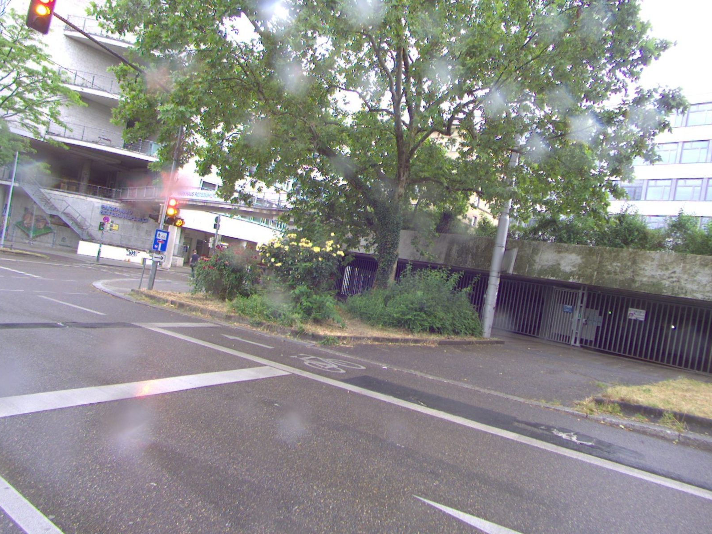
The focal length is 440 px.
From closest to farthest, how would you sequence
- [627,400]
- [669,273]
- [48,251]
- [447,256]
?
1. [627,400]
2. [669,273]
3. [447,256]
4. [48,251]

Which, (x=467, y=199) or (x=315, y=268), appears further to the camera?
(x=467, y=199)

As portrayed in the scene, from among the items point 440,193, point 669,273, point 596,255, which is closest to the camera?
point 669,273

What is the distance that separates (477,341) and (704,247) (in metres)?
9.53

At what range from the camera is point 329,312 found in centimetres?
1092

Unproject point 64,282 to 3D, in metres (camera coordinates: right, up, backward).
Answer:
(-10.10, -0.54, -15.99)

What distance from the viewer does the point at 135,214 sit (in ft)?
131

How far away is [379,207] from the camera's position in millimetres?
16291

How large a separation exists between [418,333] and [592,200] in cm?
610

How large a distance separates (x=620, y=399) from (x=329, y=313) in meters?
6.53

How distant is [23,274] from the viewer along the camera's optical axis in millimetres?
16912

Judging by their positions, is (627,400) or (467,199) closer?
(627,400)

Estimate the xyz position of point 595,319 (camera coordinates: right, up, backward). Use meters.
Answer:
(9.96, -2.11, -17.60)

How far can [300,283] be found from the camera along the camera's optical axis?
37.9 feet

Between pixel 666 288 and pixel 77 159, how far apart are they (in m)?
49.3

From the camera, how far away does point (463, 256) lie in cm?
2105

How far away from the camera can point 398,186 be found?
53.5 ft

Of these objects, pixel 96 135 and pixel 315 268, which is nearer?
pixel 315 268

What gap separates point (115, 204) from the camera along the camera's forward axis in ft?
129

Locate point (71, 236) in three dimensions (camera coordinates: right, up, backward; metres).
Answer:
(-24.01, 2.43, -39.02)

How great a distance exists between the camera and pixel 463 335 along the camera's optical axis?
13628mm

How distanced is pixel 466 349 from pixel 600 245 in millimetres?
8920

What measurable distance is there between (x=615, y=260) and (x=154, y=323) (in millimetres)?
16057
